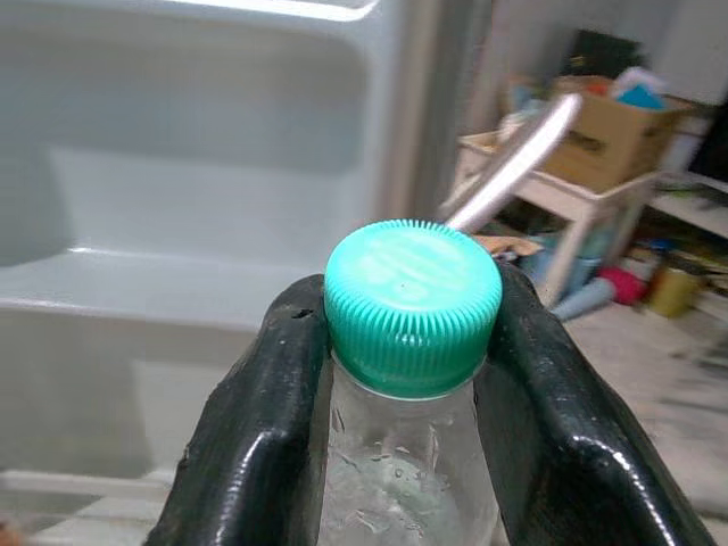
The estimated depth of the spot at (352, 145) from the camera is 30.3cm.
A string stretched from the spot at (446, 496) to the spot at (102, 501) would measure 53.0cm.
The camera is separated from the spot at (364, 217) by 27.1cm.
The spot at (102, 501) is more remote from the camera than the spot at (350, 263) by 41.1cm.
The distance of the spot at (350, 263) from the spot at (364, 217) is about 19.1cm.
